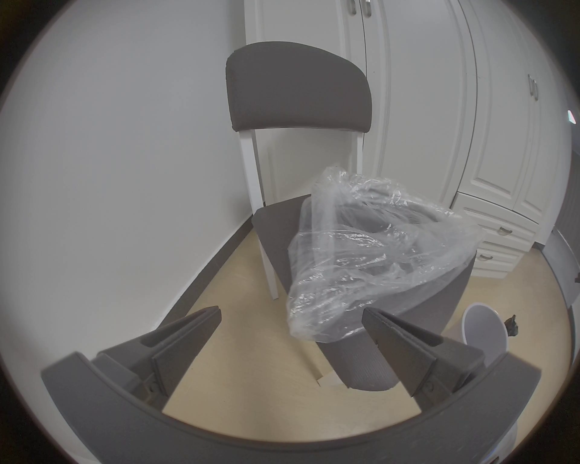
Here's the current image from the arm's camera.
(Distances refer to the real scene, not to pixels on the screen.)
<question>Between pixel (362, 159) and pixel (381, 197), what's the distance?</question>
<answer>Just about 11.2 in.</answer>
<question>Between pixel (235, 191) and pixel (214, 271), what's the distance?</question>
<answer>Just about 17.4 in.</answer>
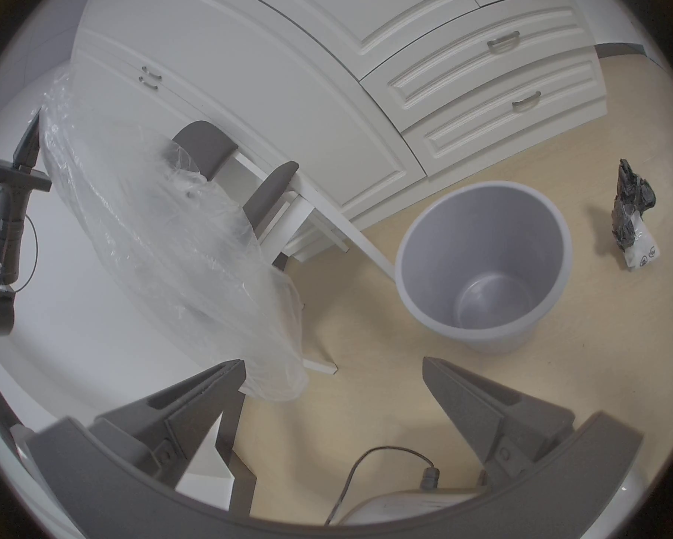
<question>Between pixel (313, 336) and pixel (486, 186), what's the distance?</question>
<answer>Just about 26.7 in.</answer>
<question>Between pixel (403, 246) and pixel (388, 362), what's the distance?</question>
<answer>Just about 12.4 in.</answer>
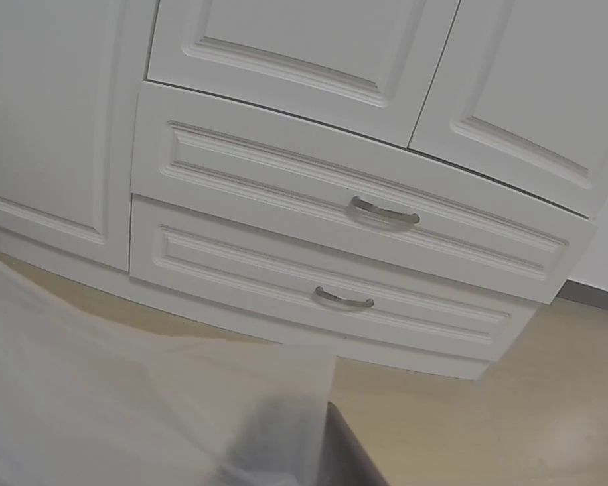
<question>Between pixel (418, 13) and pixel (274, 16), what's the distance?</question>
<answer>Just about 7.6 in.</answer>
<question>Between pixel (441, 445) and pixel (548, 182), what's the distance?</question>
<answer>Just about 19.9 in.</answer>
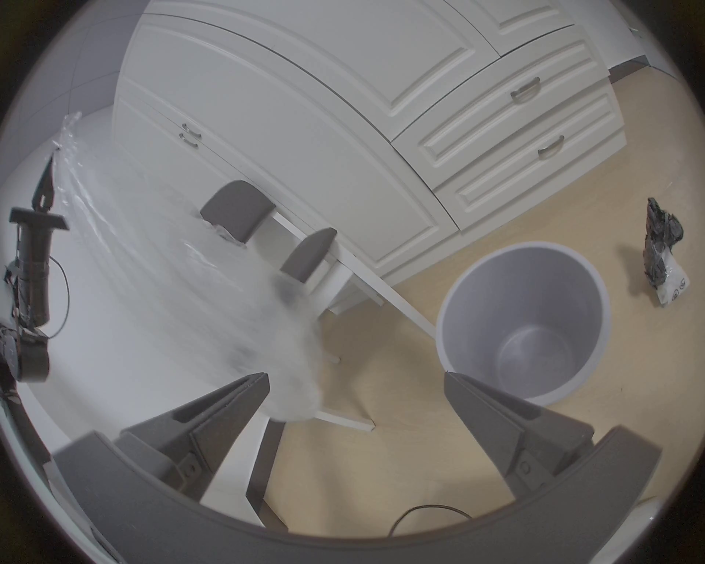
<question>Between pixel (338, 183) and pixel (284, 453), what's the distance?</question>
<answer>Just about 45.1 in.</answer>
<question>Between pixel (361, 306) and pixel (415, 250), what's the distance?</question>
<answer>Just about 16.3 in.</answer>
